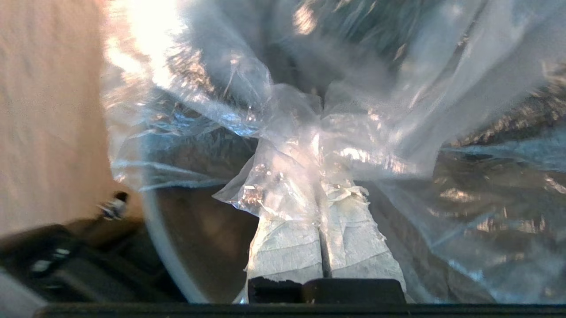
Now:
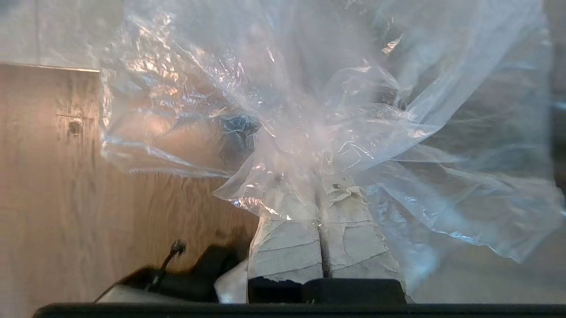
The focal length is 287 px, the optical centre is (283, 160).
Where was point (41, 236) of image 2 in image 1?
out of view
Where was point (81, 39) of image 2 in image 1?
out of view
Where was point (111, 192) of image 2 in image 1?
[52, 83]
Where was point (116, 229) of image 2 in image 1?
[55, 134]
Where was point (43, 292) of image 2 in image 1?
out of view
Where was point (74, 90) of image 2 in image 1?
out of view
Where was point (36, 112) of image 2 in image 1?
out of view
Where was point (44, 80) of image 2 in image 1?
out of view
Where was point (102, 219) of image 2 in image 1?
[38, 115]
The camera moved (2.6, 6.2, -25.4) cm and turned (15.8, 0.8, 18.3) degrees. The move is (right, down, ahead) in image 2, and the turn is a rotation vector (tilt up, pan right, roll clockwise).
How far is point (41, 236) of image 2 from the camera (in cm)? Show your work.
Same point in image 1: out of view, so can't triangulate
Depth ≈ 88.6 cm
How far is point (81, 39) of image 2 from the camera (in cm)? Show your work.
Same point in image 1: out of view, so can't triangulate
Depth ≈ 76.1 cm
